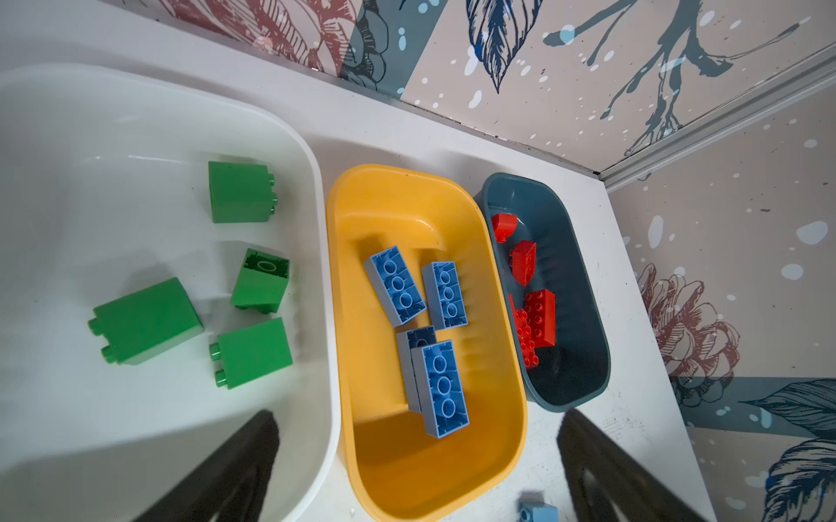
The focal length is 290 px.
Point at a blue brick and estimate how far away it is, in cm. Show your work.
Location: (387, 270)
Opposite edges: (379, 253), (410, 319)
Size in the image = √((410 − 379)² + (319 − 253)²) = 73 px
Actual size ≈ 6.5 cm
Distance = focal length × actual size ÷ size in the image = 290 × 6.5 ÷ 73 = 25.8 cm
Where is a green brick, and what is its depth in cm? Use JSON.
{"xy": [242, 196], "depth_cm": 21.5}
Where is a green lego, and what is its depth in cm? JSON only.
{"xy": [149, 319], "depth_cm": 16.8}
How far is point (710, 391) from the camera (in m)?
0.550
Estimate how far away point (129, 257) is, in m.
0.194
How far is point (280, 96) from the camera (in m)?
0.295
